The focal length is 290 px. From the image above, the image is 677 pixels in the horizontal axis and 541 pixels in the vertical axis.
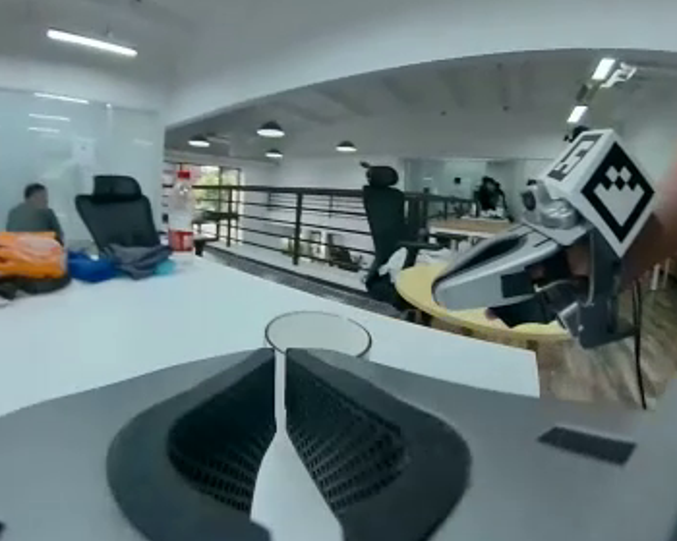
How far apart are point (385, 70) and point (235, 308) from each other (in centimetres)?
275.0

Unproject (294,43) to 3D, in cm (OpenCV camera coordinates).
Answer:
(-41.3, -261.4, 269.6)

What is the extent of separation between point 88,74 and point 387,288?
5.332 metres

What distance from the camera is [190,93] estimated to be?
12.525 ft

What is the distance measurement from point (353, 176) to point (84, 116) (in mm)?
5178

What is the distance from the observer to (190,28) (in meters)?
3.206

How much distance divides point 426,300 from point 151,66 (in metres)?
5.829

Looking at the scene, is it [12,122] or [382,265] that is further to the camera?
[12,122]

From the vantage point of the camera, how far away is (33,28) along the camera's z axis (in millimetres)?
1827

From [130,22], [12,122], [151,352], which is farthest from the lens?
[130,22]

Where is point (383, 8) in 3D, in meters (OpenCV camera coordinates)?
(0.567, -2.472, 2.142)

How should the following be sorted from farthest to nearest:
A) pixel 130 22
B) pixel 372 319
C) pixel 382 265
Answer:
pixel 130 22
pixel 382 265
pixel 372 319

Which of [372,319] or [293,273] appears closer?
[372,319]

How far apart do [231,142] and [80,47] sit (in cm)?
336.1

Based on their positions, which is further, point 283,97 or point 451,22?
point 283,97

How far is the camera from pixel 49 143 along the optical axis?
8.914ft

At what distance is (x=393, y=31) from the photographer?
7.166ft

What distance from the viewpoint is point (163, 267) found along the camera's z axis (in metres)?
0.571

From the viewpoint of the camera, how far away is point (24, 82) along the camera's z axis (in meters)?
2.080

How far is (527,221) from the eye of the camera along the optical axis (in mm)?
272

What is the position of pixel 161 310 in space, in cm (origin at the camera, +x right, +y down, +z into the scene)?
(-28.1, 7.5, 42.4)

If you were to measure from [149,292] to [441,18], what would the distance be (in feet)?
9.718

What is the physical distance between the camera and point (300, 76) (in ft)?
9.075
